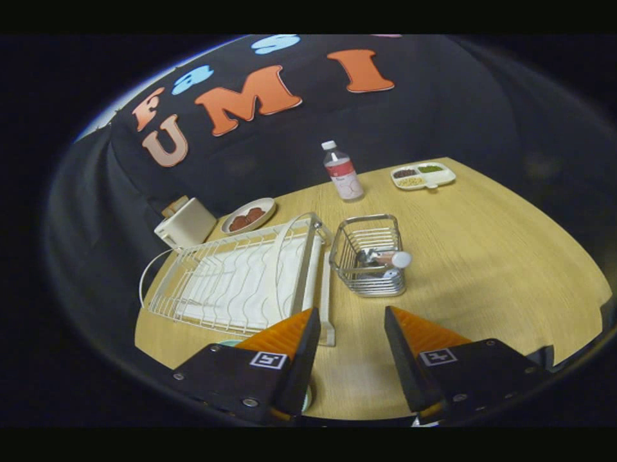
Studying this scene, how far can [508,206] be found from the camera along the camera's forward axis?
10.61 inches

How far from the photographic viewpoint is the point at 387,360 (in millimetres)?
180

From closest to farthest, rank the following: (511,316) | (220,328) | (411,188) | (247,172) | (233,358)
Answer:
(233,358) → (511,316) → (220,328) → (411,188) → (247,172)

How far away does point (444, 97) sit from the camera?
1.442 ft

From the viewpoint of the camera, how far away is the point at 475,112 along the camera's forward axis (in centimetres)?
42.7

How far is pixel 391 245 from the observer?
1.019 feet

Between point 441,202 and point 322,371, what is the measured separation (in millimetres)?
407

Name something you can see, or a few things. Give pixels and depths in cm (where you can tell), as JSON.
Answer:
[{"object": "clear bottle", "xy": [342, 172]}, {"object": "white box-shaped appliance", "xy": [185, 223], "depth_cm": 60.5}, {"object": "divided snack tray", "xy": [423, 175], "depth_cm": 44.7}, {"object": "wooden table", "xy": [504, 269], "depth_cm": 19.0}, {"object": "white wire dish rack", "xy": [234, 282]}, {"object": "wire metal basket", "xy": [369, 256]}]

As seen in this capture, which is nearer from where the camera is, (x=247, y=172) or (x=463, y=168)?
(x=463, y=168)

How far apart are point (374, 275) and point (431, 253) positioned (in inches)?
4.54

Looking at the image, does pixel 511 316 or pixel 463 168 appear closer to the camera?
pixel 511 316

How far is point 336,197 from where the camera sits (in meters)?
0.54

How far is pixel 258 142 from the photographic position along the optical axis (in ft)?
2.06

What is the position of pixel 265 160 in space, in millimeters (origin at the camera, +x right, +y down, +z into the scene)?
(-151, -270, 666)

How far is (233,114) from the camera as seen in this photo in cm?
56.3

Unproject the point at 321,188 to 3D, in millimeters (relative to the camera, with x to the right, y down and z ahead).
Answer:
(37, -147, 621)

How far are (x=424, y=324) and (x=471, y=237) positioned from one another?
10.46 inches

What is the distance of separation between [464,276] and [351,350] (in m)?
0.19
